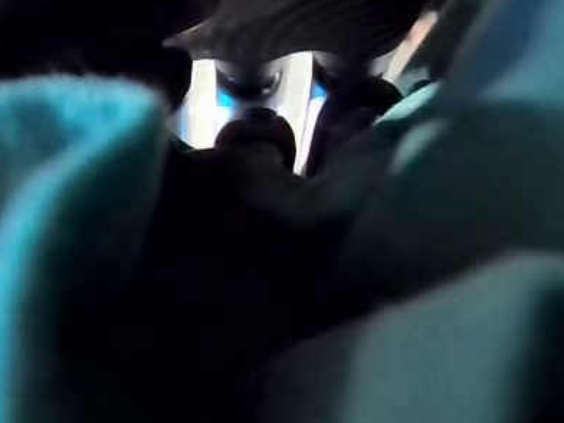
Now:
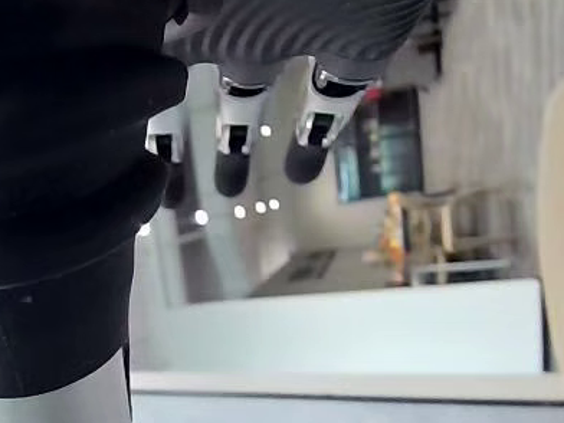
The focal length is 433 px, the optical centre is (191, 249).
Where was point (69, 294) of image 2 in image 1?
on the gripper
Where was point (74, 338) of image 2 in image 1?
on the gripper
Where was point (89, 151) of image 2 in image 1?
on the gripper
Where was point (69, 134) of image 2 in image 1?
on the gripper
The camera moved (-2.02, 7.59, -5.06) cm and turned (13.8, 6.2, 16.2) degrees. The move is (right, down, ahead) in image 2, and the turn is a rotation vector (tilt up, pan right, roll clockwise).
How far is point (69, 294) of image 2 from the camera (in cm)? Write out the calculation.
Same point in image 1: it moves with the camera, so can't triangulate
Depth ≈ 6.2 cm
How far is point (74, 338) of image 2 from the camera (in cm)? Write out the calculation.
Same point in image 1: it moves with the camera, so can't triangulate
Depth ≈ 6.7 cm
